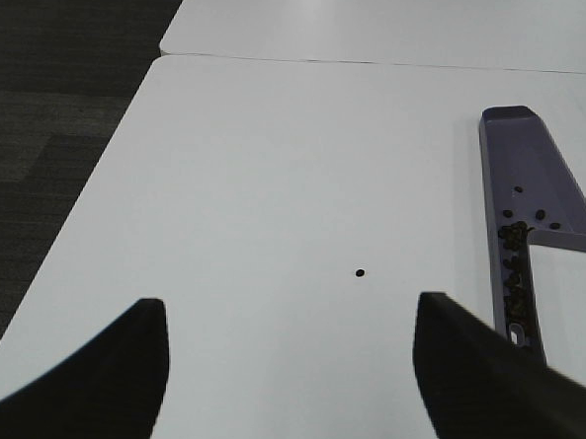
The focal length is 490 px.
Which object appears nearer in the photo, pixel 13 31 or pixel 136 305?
pixel 136 305

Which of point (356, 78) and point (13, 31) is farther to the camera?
point (13, 31)

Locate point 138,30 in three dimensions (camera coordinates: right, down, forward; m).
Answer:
(-0.692, -0.852, 2.166)

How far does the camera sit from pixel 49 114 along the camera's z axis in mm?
1793

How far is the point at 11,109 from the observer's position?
1808mm

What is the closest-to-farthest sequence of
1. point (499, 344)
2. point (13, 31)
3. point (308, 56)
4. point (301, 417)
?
1. point (499, 344)
2. point (301, 417)
3. point (308, 56)
4. point (13, 31)

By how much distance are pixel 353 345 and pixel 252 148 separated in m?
0.254

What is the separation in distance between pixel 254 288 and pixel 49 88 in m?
1.816

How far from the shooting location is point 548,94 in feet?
2.035

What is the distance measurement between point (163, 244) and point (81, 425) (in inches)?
15.85

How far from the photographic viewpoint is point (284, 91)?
61.9 centimetres

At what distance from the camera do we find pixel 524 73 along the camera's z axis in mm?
649

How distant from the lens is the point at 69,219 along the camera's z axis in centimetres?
48.6

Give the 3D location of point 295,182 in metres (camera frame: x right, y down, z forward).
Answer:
(0.003, -0.040, 0.520)

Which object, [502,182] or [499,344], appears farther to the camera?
[502,182]

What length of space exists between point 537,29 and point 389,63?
24.4 centimetres

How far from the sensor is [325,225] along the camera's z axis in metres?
0.484

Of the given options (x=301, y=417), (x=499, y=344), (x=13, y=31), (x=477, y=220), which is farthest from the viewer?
(x=13, y=31)

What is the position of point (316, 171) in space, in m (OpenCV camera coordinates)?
(0.026, -0.053, 0.531)

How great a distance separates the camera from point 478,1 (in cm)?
76.7

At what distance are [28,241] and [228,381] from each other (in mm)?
1274

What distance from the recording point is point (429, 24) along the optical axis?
2.378 feet

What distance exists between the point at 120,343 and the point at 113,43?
7.474 feet
